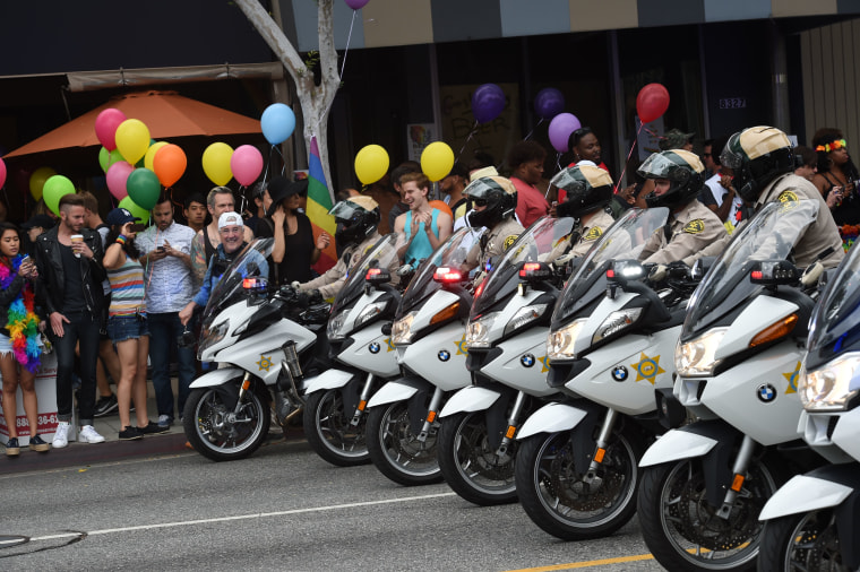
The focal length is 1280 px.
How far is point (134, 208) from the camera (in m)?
11.64
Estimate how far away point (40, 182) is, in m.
14.25
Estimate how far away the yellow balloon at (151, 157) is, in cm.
1196.9
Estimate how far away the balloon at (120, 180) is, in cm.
1189.1
